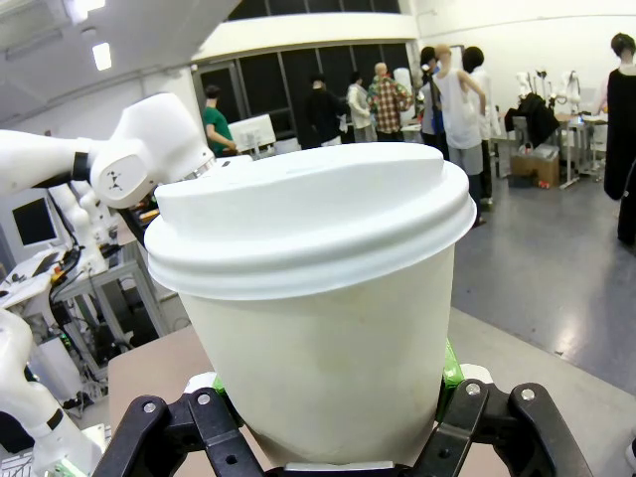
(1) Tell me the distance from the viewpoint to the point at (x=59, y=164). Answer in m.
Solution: About 0.442 m.
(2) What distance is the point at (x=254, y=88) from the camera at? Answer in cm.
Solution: About 585.4 cm.
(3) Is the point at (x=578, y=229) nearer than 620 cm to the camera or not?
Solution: Yes.
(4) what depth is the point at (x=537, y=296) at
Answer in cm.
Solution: About 209.3 cm.
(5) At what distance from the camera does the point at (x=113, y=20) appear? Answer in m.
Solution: About 2.455 m.
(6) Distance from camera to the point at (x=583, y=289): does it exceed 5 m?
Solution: No.
